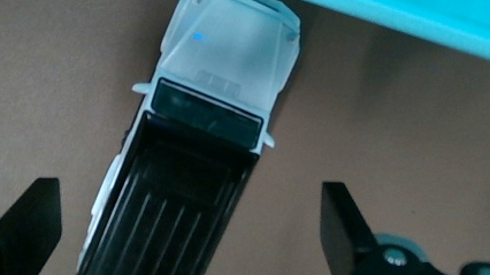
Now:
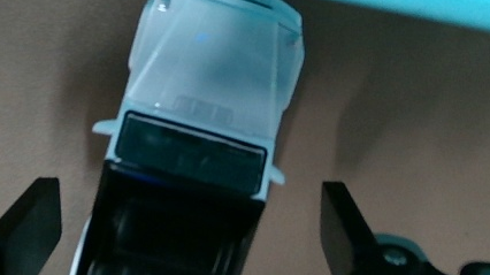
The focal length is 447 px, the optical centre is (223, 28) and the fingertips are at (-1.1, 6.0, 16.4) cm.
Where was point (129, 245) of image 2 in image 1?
[153, 176]
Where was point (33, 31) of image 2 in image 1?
[89, 6]
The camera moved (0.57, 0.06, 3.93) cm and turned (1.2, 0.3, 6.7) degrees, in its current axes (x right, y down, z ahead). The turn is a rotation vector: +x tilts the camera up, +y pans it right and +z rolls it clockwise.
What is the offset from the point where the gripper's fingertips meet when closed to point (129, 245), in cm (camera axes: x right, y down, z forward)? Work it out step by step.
Same point in image 1: (153, 176)
Lens distortion: small
Without the rotation = (153, 176) rotated by (-1.2, -0.3, -6.7) degrees = (169, 194)
Parallax in y = 194 - 245 = -51 px
Pixels from centre = 194 - 28 = 166 px
Depth = (focal length * move down - pixels from centre * move ahead) / parallax = (447 * 0.06 - 166 * 3.93) / (-51) = (26.82 - 652.38) / (-51) = -625.56 / (-51) = 12.3 cm
Right of the camera = (x - centre x) * depth / focal length = (129 - 223) * 12.3 / 447 = -2.6 cm
Down from the camera = (y - centre y) * depth / focal length = (245 - 28) * 12.3 / 447 = 6.0 cm
From the fingertips = (right, down, depth) - fingertips = (-2.6, 6.0, 12.3) - (-1.1, 6.0, 16.4) = (-1.5, 0.0, -4.1) cm
If I closed now, would that point be between the fingertips? maybe
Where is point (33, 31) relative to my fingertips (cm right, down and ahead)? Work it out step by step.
Same point in image 1: (89, 6)
Lens distortion: small
Without the rotation = (89, 6) rotated by (-1.2, -0.3, -6.7) degrees = (85, 31)
Parallax in x = 85 - 33 = 52 px
Pixels from centre = 85 - 223 = -138 px
Depth = (focal length * move right - pixels from centre * move ahead) / parallax = (447 * 0.57 - (-138) * 3.93) / 52 = (254.79 - (-542.34)) / 52 = 797.13 / 52 = 15.3 cm
Right of the camera = (x - centre x) * depth / focal length = (33 - 223) * 15.3 / 447 = -6.5 cm
Down from the camera = (y - centre y) * depth / focal length = (31 - 28) * 15.3 / 447 = 0.1 cm
From the fingertips = (right, down, depth) - fingertips = (-6.5, 0.1, 15.3) - (-1.1, 6.0, 16.4) = (-5.4, -5.9, -1.1) cm
If I closed now, would that point be between the fingertips? no
